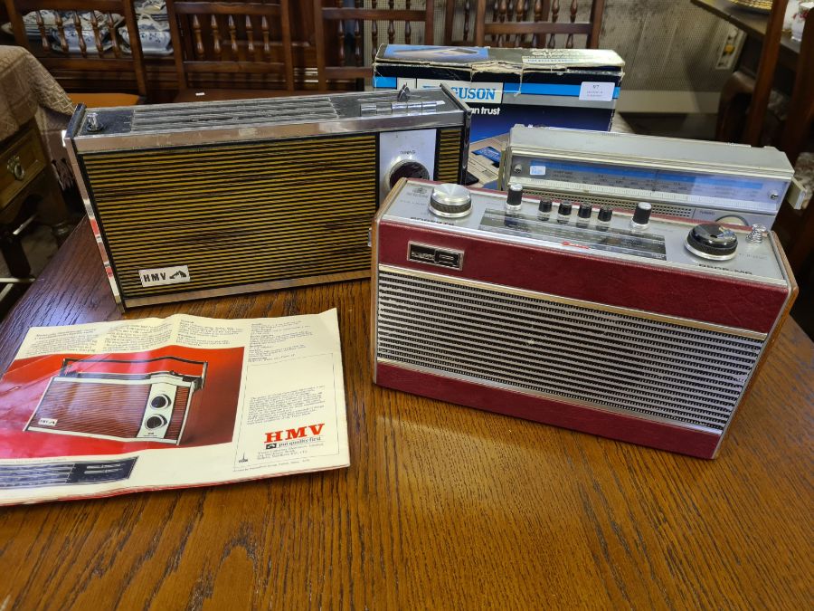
Query: Given 20 inches, is the blue and white box seen at (512, 82) nearer the camera than that? Answer in JSON.
Result: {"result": false}
Query: Given 10 inches, is the red vinyl casing nearer the camera than that? Answer in JSON.
Result: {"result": false}
Query: Given 20 inches, is the hmv logo badge nearer the camera than that? Answer in JSON.
Result: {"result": false}
Query: Given 10 inches, is pixel (562, 255) nearer the camera than that? Answer in JSON.
Result: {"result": false}
